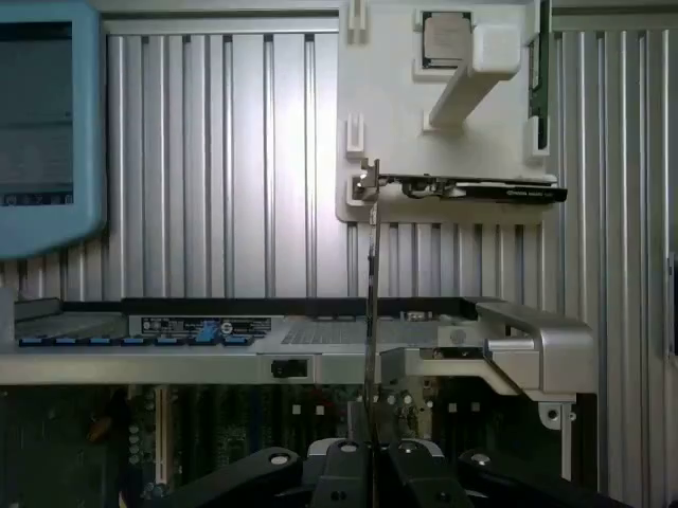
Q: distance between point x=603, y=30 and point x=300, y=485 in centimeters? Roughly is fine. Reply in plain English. Close to 49 cm.
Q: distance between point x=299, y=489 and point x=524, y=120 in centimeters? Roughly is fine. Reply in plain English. Close to 39 cm.
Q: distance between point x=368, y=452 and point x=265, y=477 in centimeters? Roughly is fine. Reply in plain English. Close to 3 cm.
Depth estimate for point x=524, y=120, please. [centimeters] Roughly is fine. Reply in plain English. Roughly 39 cm.
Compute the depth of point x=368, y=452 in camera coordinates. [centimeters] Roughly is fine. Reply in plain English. 11 cm.
